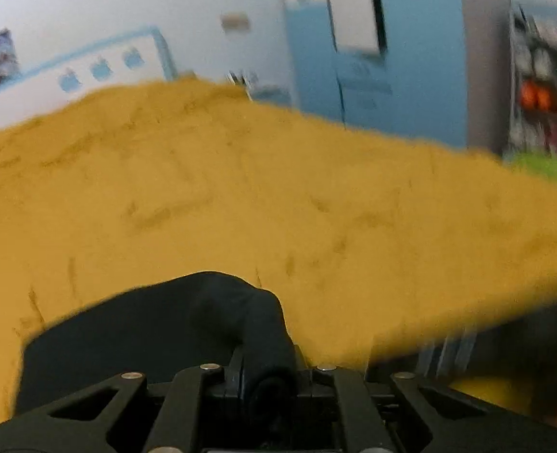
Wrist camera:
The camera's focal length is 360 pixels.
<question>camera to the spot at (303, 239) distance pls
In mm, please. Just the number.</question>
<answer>370</answer>
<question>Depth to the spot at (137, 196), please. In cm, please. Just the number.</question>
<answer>55.9</answer>
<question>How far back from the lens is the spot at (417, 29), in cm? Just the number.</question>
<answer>128.1</answer>
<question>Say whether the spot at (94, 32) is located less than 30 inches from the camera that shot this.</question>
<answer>No.</answer>
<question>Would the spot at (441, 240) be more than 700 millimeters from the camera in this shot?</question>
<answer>No.</answer>
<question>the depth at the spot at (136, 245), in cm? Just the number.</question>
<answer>42.2</answer>
